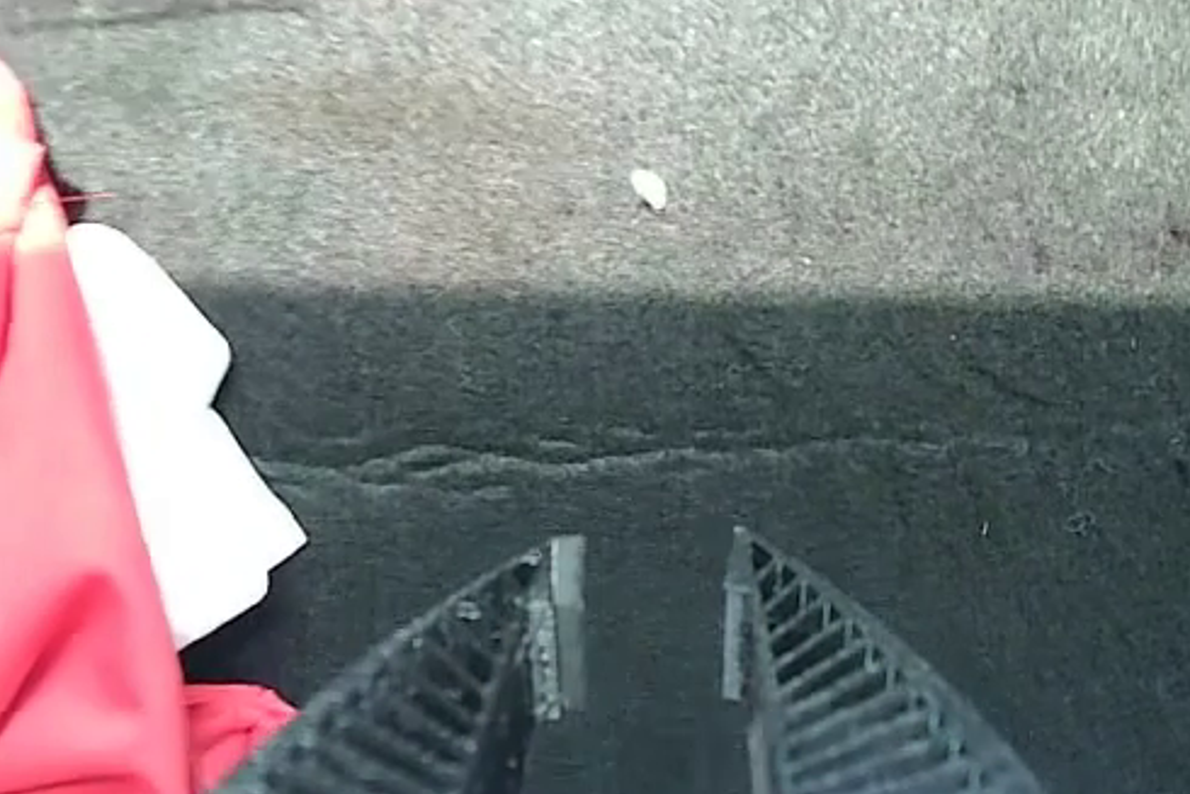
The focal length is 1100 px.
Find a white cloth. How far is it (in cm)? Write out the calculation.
Position in the image: (161, 440)
Edge pixels: (140, 249), (246, 610)
Size in the image = sqrt((246 - 140)**2 + (610 - 249)**2) = 376 px
Actual size ~ 8.7 cm
Distance from the camera = focal length * actual size / size in the image = 1100 * 8.7 / 376 = 25.5 cm
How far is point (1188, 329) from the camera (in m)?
0.262
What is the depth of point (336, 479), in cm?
26.8
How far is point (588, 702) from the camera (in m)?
0.274
